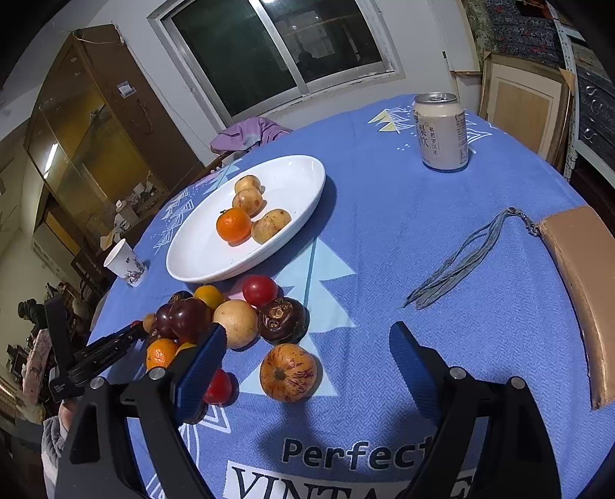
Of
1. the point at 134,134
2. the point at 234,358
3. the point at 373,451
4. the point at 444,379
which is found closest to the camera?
the point at 444,379

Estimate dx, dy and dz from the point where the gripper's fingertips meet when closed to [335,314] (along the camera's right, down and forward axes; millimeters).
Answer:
(20, 5, 55)

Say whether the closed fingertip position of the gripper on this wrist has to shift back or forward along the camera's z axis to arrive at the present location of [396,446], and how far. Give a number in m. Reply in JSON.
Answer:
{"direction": "back", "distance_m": 0.028}

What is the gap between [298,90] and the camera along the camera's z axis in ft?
3.824

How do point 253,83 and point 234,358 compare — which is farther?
point 253,83

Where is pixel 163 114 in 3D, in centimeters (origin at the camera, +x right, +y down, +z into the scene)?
(-91.1, -92.9, 106.3)

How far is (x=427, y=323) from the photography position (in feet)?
0.483

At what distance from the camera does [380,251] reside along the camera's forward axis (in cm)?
20.7

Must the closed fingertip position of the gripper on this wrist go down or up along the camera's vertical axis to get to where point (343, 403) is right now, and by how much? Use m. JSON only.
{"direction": "down", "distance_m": 0.057}

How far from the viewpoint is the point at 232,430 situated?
0.477ft

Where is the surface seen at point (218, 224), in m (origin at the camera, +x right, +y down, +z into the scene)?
(-0.113, -0.047, 0.281)

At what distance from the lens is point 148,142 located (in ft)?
3.143

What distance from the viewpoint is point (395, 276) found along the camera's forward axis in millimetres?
184

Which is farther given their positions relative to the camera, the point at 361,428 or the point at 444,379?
the point at 361,428

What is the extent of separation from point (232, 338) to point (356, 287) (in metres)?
0.112

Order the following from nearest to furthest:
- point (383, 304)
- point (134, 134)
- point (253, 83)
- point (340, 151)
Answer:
point (383, 304) → point (340, 151) → point (134, 134) → point (253, 83)

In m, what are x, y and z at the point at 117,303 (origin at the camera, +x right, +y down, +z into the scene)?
(-0.412, 0.090, 0.380)

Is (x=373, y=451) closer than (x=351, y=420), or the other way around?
(x=373, y=451)

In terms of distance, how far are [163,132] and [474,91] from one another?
1.878 meters

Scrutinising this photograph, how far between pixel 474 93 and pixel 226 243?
1.565 metres

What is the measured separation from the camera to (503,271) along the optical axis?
0.138m

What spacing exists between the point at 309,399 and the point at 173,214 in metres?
0.597

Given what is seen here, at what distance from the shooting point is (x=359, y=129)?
41.0cm

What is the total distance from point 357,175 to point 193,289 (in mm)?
271

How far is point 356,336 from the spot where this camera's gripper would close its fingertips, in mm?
52

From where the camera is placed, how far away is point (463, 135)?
0.656 feet

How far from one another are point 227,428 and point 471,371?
7.26 inches
